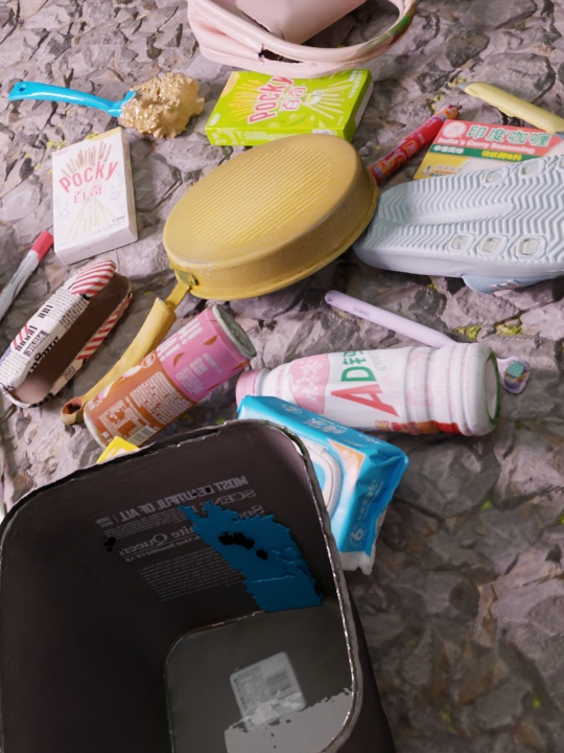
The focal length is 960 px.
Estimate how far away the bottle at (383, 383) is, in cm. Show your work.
Edges: (235, 388), (499, 388)
True span: about 20.3 cm
Apparent span = 499 - 235 = 264 px
Distance from the camera = focal length * true span / apparent span = 960 * 20.3 / 264 = 73.8 cm
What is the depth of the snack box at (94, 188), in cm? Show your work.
Edges: (86, 137), (97, 255)
True span: about 12.6 cm
Apparent span = sqrt((97 - 86)^2 + (255 - 137)^2) = 119 px
Distance from the camera = focal length * true span / apparent span = 960 * 12.6 / 119 = 101.6 cm
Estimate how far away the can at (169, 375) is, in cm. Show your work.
Edges: (93, 437), (242, 328)
True span: about 15.4 cm
Apparent span = sqrt((242 - 93)^2 + (437 - 328)^2) = 185 px
Distance from the camera = focal length * true span / apparent span = 960 * 15.4 / 185 = 79.9 cm
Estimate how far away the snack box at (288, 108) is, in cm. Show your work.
Edges: (212, 109), (366, 106)
True span: about 15.6 cm
Apparent span = sqrt((366 - 212)^2 + (109 - 106)^2) = 154 px
Distance from the camera = focal length * true span / apparent span = 960 * 15.6 / 154 = 97.2 cm
